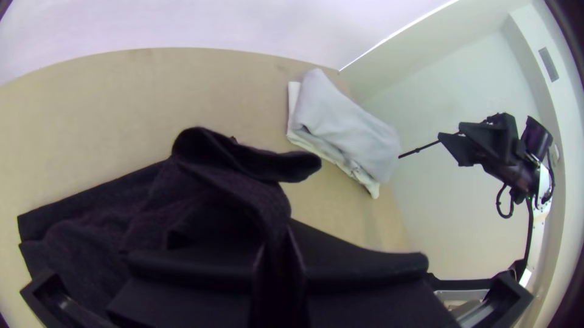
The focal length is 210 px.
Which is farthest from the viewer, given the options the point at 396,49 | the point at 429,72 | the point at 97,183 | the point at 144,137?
the point at 429,72

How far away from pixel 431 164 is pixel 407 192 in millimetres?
334

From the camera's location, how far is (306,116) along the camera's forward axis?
35.3 cm

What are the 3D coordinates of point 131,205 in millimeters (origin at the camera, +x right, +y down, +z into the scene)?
(-160, 41, 188)

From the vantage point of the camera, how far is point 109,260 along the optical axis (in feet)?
0.492

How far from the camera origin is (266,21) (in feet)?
1.490

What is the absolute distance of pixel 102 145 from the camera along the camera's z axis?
18.7 cm

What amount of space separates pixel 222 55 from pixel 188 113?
0.158 m

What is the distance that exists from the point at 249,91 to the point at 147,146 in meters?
0.210

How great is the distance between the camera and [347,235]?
16.04 inches

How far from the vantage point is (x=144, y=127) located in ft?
0.749

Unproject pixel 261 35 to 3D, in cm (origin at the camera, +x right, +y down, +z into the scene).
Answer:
(-4.3, -37.3, 50.5)

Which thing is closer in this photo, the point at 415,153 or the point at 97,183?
the point at 97,183

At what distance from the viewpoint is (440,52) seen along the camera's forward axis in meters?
1.028

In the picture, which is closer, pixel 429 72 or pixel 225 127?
pixel 225 127

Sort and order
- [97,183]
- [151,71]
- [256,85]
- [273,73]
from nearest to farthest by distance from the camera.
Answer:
1. [97,183]
2. [151,71]
3. [256,85]
4. [273,73]

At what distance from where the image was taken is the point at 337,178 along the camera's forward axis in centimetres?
44.5

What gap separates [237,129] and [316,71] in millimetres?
220

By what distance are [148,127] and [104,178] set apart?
8.9 cm

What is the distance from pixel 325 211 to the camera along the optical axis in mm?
389

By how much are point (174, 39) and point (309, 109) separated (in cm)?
35.6

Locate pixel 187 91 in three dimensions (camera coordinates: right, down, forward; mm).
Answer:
(-137, -116, 283)

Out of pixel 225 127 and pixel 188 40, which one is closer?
pixel 225 127
